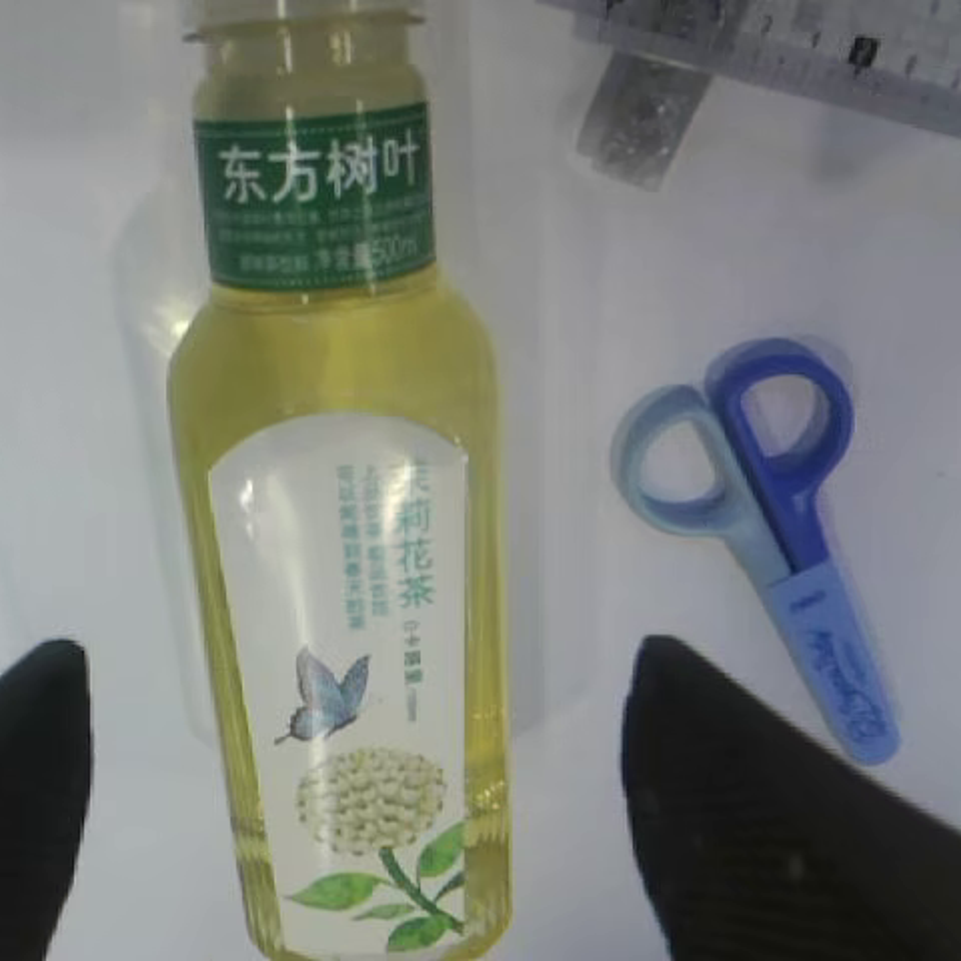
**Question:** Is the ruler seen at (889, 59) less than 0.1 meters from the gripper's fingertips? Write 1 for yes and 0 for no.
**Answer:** 0

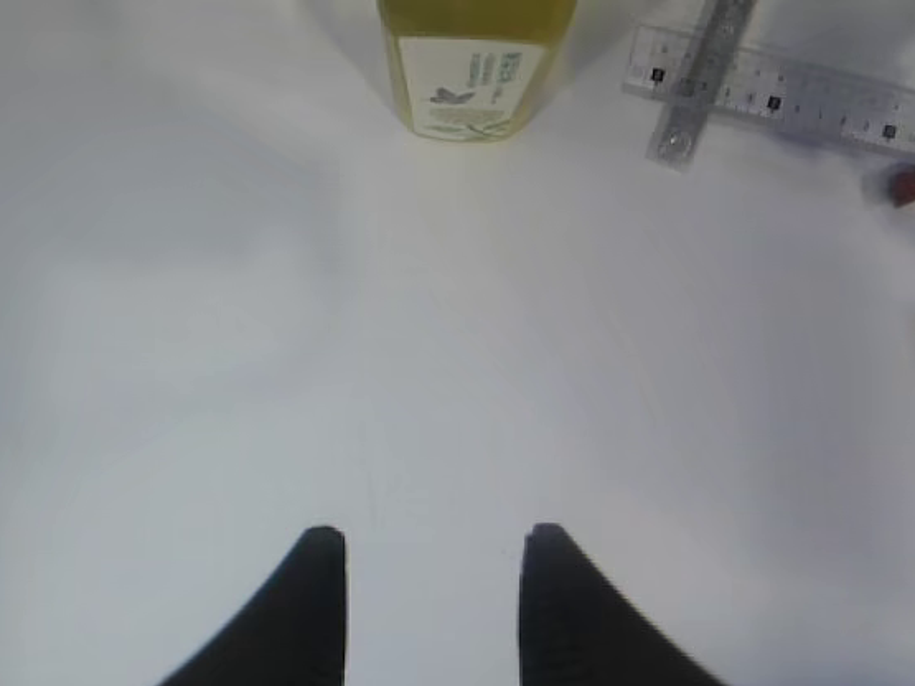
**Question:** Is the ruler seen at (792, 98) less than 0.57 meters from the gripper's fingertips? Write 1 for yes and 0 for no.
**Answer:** 1

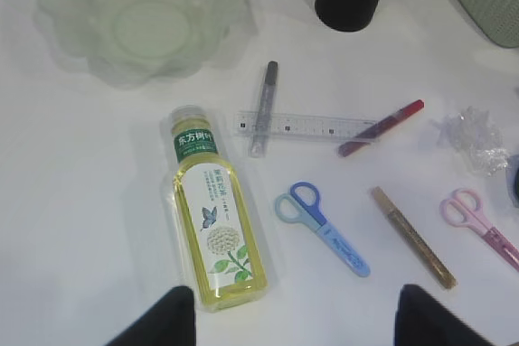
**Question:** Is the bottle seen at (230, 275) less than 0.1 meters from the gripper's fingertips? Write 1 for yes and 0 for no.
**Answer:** 0

